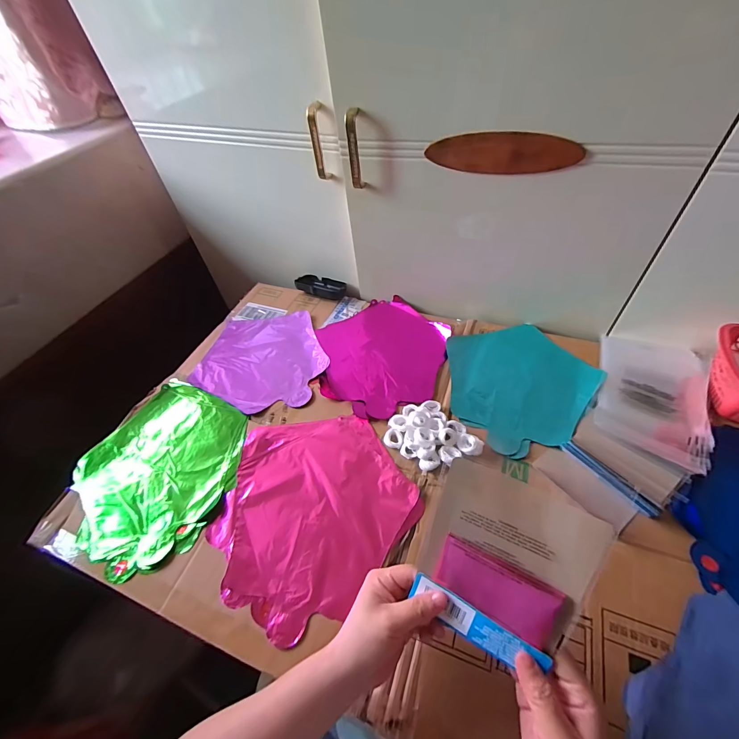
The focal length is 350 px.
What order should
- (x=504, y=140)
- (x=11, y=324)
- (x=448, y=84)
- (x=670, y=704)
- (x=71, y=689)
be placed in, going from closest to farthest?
(x=670, y=704), (x=504, y=140), (x=448, y=84), (x=11, y=324), (x=71, y=689)

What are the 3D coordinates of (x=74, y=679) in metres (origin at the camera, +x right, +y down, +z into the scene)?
(-0.767, 0.807, 0.917)

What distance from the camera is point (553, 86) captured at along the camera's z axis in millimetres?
577

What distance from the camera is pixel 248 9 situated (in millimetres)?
1227

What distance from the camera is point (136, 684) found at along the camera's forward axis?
2.740 feet

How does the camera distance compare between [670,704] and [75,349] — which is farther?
[75,349]

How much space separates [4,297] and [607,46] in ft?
3.86

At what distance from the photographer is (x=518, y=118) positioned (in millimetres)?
598

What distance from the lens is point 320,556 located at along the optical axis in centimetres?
42.3

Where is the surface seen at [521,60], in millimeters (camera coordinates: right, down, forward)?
(248, -503, 574)

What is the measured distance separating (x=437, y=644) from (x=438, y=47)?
828 millimetres

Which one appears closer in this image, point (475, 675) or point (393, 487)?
point (475, 675)

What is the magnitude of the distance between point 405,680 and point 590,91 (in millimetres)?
846

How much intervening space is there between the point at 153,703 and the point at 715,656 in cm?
105.3

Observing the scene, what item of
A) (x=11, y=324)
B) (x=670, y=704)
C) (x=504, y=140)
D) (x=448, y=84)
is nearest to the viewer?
(x=670, y=704)

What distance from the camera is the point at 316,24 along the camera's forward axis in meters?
0.43

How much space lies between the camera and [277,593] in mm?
401

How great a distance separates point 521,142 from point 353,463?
478 mm

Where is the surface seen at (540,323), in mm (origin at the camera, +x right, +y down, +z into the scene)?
(322, -87, 663)

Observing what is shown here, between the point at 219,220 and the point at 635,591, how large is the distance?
111.2 centimetres

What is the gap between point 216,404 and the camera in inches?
23.00

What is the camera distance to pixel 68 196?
0.77 meters

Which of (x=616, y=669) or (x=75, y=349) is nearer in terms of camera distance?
(x=616, y=669)
